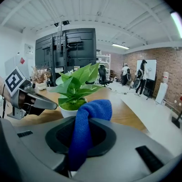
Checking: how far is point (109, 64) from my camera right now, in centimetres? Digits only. 322.7
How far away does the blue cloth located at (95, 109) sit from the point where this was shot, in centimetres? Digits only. 10.4
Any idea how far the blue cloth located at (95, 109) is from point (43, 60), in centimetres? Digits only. 117.1
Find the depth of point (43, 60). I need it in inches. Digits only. 25.8
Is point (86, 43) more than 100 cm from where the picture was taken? No.
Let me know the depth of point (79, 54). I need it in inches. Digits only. 27.7
